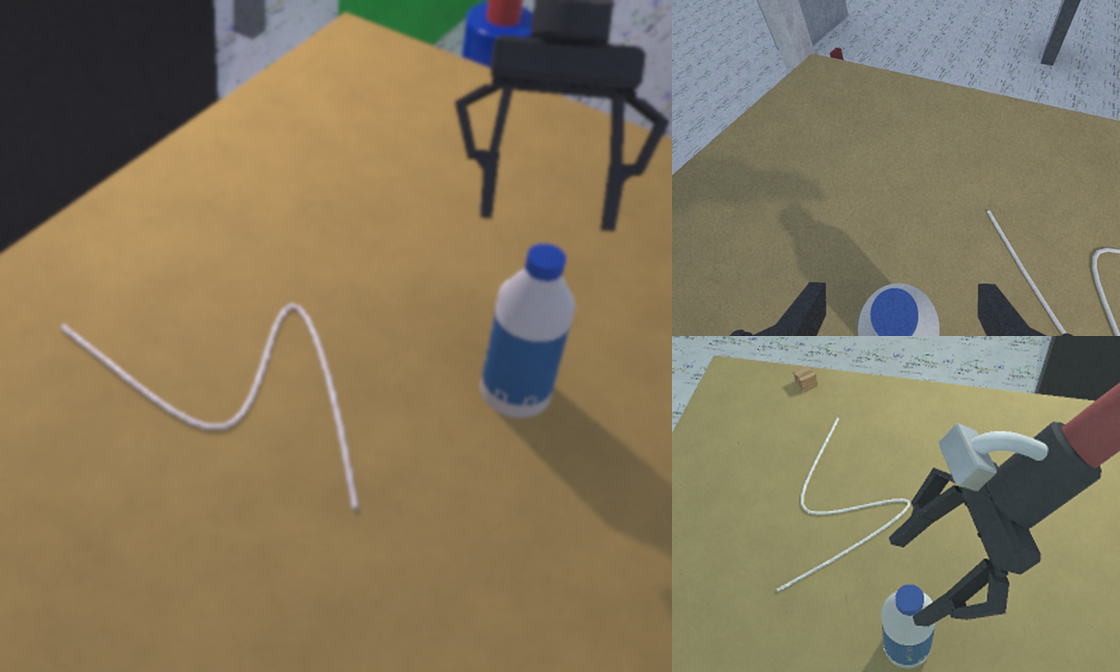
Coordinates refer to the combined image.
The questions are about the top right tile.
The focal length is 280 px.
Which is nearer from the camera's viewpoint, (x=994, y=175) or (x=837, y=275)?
(x=837, y=275)

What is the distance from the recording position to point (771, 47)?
7.615ft

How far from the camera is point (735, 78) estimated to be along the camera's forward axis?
207.3cm

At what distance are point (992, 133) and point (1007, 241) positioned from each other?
0.640 ft

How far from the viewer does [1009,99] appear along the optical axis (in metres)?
0.523

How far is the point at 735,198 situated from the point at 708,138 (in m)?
1.575

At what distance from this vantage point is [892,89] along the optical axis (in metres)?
0.563

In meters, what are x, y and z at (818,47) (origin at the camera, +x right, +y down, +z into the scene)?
(-0.632, -0.980, 2.273)

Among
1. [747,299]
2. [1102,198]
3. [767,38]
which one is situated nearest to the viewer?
[747,299]

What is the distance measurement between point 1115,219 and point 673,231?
1.980 ft

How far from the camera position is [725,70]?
2152mm

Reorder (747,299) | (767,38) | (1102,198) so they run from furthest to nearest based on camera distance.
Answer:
(767,38) > (1102,198) > (747,299)

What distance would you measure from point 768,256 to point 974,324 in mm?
265

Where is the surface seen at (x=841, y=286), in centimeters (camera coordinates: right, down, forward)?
(-6.5, 14.2, 33.4)

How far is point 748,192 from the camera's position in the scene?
1.405 ft

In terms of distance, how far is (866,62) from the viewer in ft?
6.879

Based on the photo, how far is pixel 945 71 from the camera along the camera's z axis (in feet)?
6.442

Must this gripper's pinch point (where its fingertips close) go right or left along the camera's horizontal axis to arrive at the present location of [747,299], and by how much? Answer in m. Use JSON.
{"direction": "left", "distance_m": 0.180}

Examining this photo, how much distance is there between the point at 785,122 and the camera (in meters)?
0.521

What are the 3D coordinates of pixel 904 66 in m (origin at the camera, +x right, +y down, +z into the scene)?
(0.064, -0.738, 2.031)

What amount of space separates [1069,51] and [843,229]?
2.310m

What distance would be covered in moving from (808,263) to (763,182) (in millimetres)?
163

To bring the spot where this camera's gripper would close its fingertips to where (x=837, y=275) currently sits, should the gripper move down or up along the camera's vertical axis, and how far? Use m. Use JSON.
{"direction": "down", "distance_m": 0.062}

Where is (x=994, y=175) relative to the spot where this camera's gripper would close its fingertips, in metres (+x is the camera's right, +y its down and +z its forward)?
(0.146, -0.059, 0.270)

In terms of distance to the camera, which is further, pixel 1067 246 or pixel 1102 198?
pixel 1102 198

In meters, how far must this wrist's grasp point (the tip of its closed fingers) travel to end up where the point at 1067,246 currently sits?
0.291

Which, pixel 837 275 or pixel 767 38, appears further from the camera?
pixel 767 38
